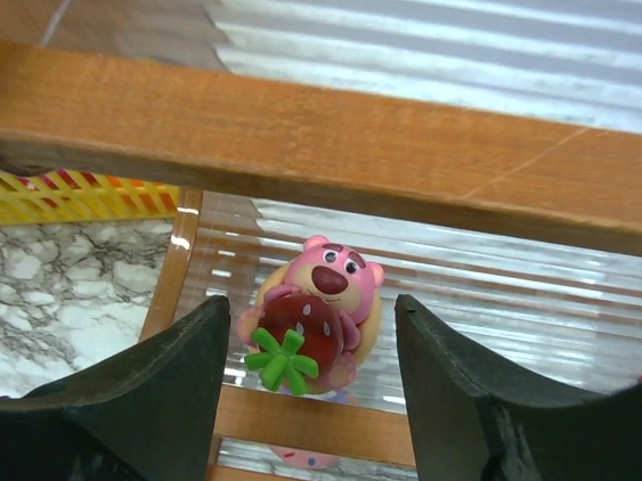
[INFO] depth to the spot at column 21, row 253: 376 mm
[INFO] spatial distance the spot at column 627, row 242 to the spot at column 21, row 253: 429 mm
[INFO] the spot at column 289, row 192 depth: 75 mm
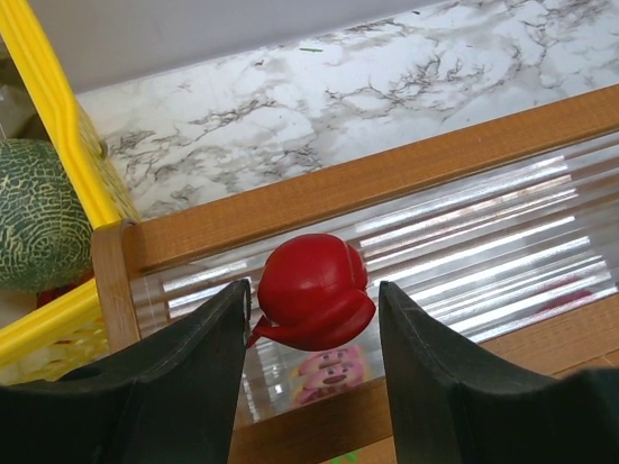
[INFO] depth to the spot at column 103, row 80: 524 mm
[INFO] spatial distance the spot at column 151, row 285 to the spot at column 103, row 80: 443 mm
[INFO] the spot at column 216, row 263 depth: 179 mm
